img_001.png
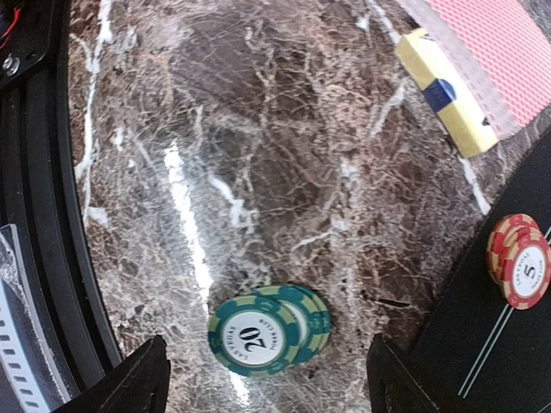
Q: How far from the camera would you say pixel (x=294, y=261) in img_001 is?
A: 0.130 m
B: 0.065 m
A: A
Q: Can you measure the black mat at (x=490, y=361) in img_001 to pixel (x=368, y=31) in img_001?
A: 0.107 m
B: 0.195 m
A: B
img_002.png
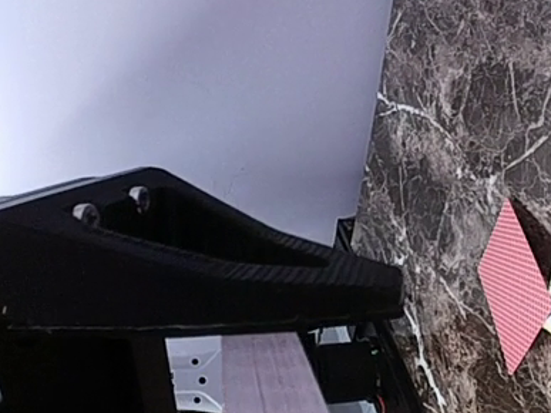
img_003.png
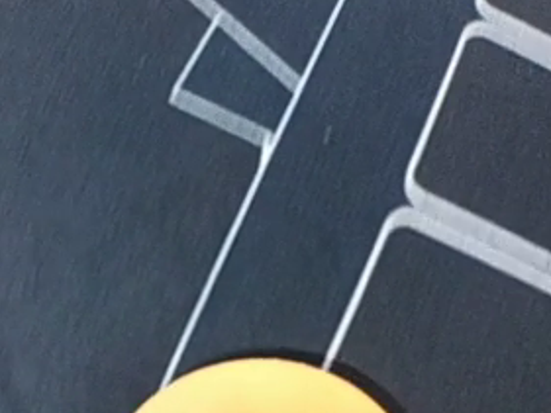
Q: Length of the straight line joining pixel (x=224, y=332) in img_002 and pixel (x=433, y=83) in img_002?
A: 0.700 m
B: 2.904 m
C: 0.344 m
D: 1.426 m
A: C
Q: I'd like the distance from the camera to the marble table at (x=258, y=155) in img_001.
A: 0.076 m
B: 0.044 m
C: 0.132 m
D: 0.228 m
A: C
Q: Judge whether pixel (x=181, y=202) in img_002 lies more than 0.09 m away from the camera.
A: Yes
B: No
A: A
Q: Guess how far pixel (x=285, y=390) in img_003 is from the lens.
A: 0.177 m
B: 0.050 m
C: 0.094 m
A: C
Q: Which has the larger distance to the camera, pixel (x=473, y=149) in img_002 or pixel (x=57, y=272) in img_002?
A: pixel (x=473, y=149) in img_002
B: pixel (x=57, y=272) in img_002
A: A
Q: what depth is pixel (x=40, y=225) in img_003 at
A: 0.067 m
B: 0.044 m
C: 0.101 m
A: C
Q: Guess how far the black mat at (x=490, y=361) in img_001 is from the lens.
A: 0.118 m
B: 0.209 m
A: A
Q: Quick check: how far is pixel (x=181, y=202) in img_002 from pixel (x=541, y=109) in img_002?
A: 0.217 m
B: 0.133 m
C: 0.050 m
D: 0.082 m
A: A
